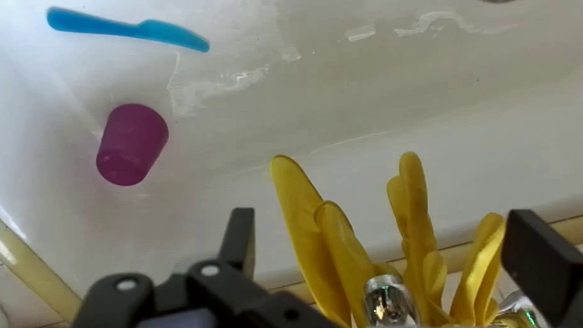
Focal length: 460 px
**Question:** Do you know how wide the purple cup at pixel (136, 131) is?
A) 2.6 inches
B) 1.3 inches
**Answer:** A)

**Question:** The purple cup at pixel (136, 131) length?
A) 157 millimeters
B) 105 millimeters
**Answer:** B)

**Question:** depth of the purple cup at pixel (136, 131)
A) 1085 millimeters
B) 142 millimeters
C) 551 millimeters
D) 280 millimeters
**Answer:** C)

